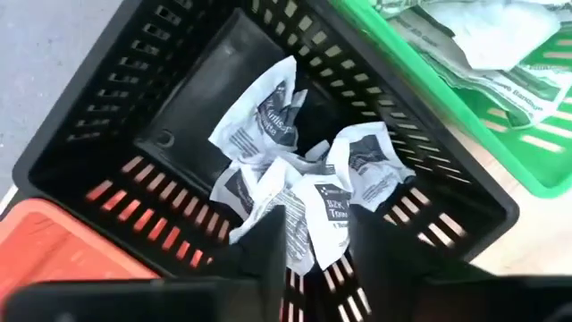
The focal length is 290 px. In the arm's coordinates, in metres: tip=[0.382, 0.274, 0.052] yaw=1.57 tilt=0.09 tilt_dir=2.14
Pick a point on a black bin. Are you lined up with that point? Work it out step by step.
Black bin: at (121, 161)
Spot straight below the gripper: (310, 199)
Offset right in the image ≈ -0.083 m
Offset up in the image ≈ 0.014 m
Image right, in the arm's axes = (cos(yaw), sin(yaw)) = (cos(1.57), sin(1.57)) = (0.001, 1.000)
Image up, in the arm's axes = (-sin(yaw), cos(yaw)) = (-1.000, 0.001)
Move = offset right · image right + offset up · image up = -0.083 · (0.001, 1.000) + 0.014 · (-1.000, 0.001) = (-0.014, -0.083) m
Target = tip + move = (0.382, 0.274) + (-0.014, -0.083) = (0.368, 0.191) m
Length of the move = √((-0.014)² + (-0.083)²) = 0.084 m
Lined up (within 0.02 m)? 0.084 ≥ 0.02, so no
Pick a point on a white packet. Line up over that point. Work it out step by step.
White packet: at (378, 170)
Spot straight below the gripper: (310, 199)
Offset right in the image ≈ 0.040 m
Offset up in the image ≈ 0.003 m
Image right, in the arm's axes = (cos(yaw), sin(yaw)) = (cos(1.57), sin(1.57)) = (0.001, 1.000)
Image up, in the arm's axes = (-sin(yaw), cos(yaw)) = (-1.000, 0.001)
Move = offset right · image right + offset up · image up = 0.040 · (0.001, 1.000) + 0.003 · (-1.000, 0.001) = (-0.003, 0.040) m
Target = tip + move = (0.382, 0.274) + (-0.003, 0.040) = (0.379, 0.314) m
Length of the move = √((-0.003)² + 0.040²) = 0.040 m
Already lined up (within 0.02 m)? 0.040 ≥ 0.02, so no
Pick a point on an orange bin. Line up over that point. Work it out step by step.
Orange bin: at (38, 249)
Spot straight below the gripper: (310, 199)
Offset right in the image ≈ -0.124 m
Offset up in the image ≈ -0.025 m
Image right, in the arm's axes = (cos(yaw), sin(yaw)) = (cos(1.57), sin(1.57)) = (0.001, 1.000)
Image up, in the arm's axes = (-sin(yaw), cos(yaw)) = (-1.000, 0.001)
Move = offset right · image right + offset up · image up = -0.124 · (0.001, 1.000) + (-0.025) · (-1.000, 0.001) = (0.025, -0.124) m
Target = tip + move = (0.382, 0.274) + (0.025, -0.124) = (0.407, 0.150) m
Length of the move = √(0.025² + (-0.124)²) = 0.126 m
Already lined up (within 0.02 m)? 0.126 ≥ 0.02, so no
